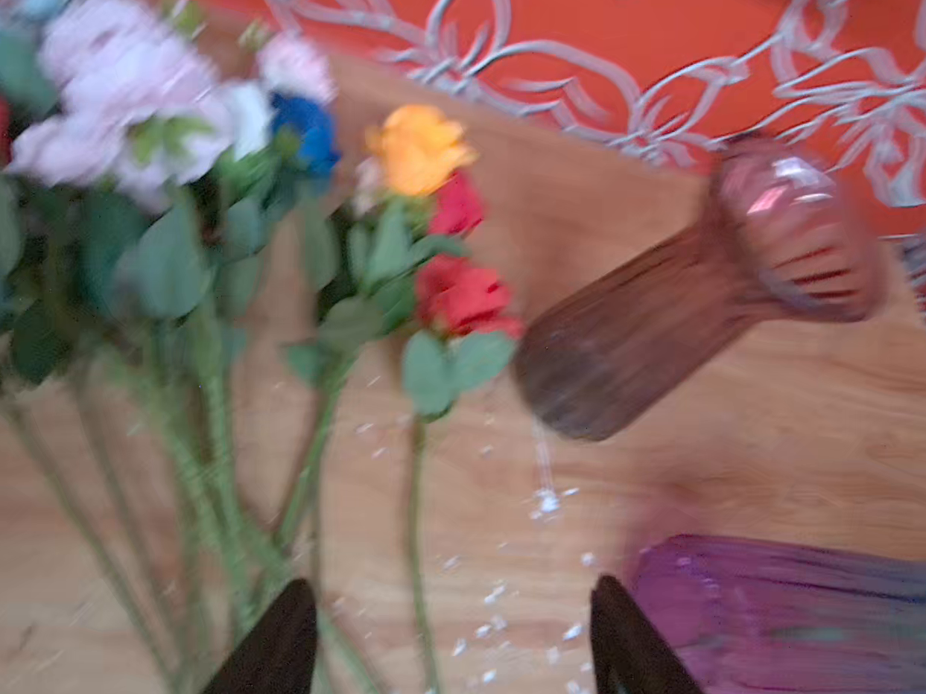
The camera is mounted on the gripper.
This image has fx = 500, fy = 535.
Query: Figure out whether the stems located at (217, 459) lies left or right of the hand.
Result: Left.
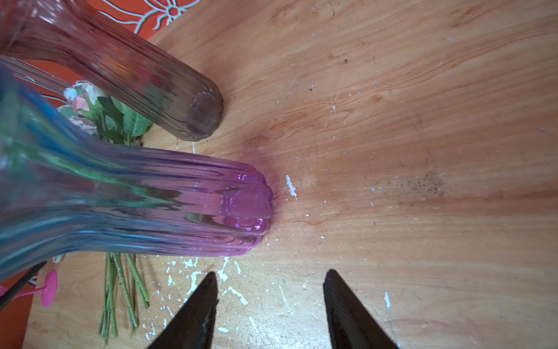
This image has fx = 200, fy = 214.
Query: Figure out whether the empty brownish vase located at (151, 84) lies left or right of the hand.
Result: Left.
